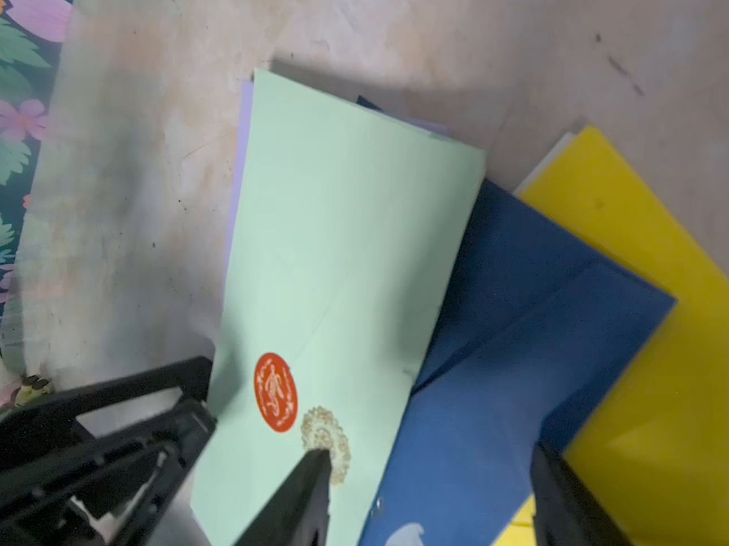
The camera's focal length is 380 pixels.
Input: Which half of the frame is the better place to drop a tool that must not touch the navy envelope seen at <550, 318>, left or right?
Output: left
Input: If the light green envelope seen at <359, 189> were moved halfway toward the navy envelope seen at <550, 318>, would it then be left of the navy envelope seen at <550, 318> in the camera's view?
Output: yes
